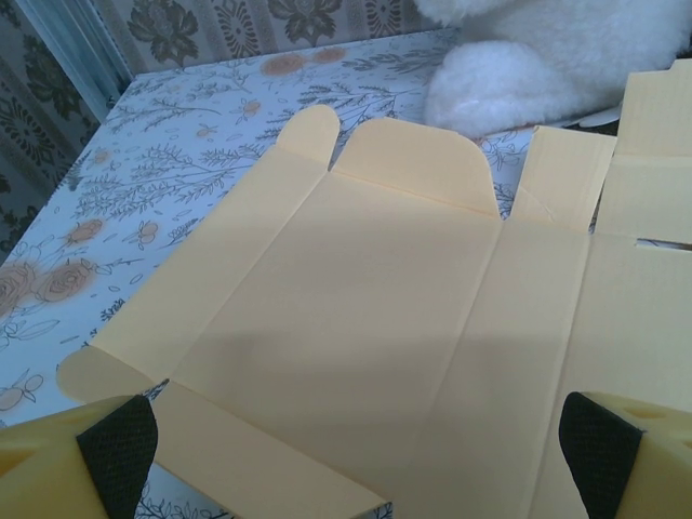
Q1. I'd like the distance from the camera to the yellow paper box at [357, 281].
A1. 19.6 cm

Q2. I'd like the distance from the camera to the spot at [553, 257].
A2. 19.1 cm

Q3. I'd like the distance from the camera to the spot at [447, 271].
A3. 19.4 cm

Q4. I'd like the distance from the camera to the spot at [271, 250].
A4. 21.1 cm

Q5. I'd like the distance from the camera to the spot at [586, 494].
A5. 8.8 cm

Q6. I'd like the distance from the camera to the spot at [351, 55].
A6. 35.3 cm

